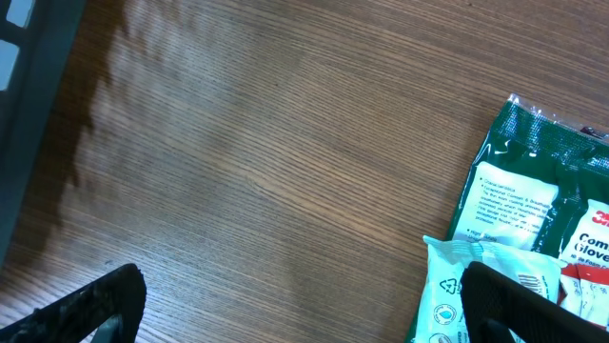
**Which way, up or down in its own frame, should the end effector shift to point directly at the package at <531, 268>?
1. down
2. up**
1.

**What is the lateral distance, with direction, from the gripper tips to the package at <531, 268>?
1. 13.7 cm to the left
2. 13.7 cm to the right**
2.

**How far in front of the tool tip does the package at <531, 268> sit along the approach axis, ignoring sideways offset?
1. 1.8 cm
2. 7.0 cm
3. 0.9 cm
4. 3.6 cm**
2.

